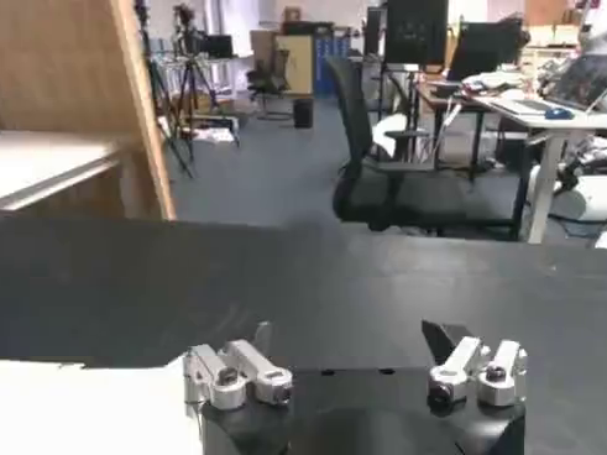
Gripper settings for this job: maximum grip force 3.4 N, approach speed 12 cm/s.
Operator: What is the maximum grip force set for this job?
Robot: The maximum grip force is set to 3.4 N.
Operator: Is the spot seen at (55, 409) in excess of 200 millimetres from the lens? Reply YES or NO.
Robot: YES
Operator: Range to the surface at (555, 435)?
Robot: 269 millimetres
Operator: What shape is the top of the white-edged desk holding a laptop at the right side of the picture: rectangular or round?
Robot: Rectangular
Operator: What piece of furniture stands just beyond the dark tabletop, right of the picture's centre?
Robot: Chair
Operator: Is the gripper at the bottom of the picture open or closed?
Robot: It is open.
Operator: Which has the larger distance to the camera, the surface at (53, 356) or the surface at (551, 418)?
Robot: the surface at (53, 356)
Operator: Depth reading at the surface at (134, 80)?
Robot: 1055 millimetres
